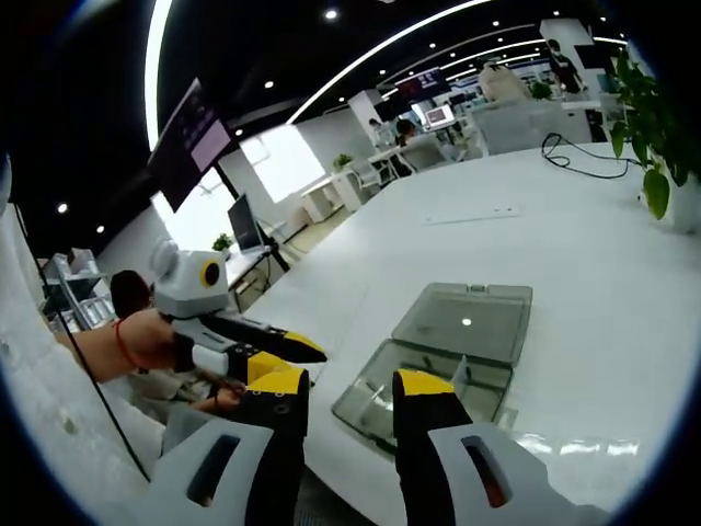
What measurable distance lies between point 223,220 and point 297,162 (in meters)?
2.224

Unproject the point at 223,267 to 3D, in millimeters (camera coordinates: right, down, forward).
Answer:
(-129, 0, 210)

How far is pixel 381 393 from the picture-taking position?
0.824 ft

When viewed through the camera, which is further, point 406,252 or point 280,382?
point 406,252

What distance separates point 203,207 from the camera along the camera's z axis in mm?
3871

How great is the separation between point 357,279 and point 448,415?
47.0cm

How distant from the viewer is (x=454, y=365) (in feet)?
0.706

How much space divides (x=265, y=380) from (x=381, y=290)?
371mm

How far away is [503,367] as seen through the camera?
0.544 feet

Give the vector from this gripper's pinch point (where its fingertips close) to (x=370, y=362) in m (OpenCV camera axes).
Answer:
(0.019, 0.049, 0.133)

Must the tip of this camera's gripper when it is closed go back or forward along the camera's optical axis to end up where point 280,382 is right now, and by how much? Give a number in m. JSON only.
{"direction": "back", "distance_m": 0.034}

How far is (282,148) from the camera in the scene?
483.0 centimetres

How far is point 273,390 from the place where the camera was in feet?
0.278

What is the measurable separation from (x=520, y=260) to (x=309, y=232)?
462.0cm

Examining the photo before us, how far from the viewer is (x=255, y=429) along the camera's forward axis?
0.192 feet

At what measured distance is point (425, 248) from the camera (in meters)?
0.495

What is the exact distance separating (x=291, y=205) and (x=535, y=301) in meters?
5.252

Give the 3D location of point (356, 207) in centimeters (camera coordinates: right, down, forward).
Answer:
(8.9, -108.2, 404.1)

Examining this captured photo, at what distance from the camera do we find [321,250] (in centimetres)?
85.8

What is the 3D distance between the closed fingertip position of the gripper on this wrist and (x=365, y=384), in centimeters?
14.3

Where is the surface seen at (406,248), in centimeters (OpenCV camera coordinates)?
(13.0, -4.8, 53.5)

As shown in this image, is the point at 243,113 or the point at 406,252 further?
the point at 243,113

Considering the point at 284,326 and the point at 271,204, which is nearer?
the point at 284,326

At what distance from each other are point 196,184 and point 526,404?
1.144 m

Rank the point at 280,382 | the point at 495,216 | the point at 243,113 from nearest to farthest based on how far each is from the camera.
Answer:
the point at 280,382 → the point at 495,216 → the point at 243,113

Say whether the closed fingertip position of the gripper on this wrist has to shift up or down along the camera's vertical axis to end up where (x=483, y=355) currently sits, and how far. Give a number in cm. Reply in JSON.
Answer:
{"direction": "down", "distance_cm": 2.9}

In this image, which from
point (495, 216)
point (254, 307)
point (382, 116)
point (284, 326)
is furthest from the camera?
point (382, 116)
